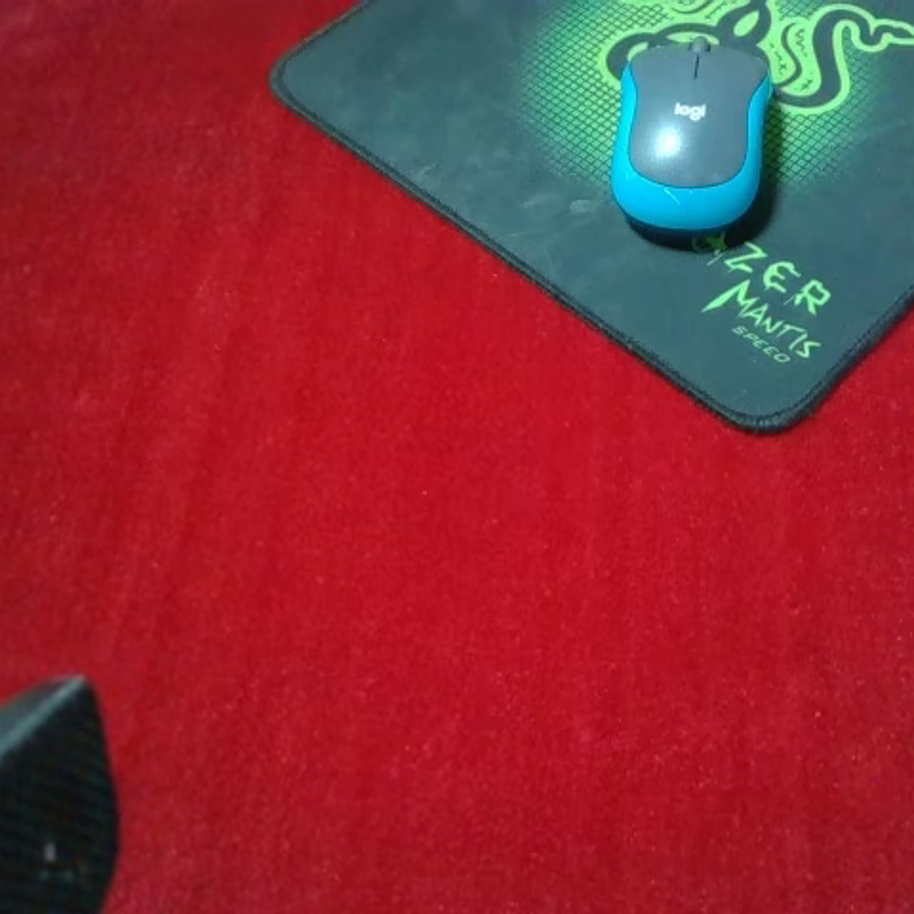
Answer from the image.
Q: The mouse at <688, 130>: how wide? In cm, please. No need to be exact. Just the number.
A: 5
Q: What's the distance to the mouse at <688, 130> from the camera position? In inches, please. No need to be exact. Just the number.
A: 16
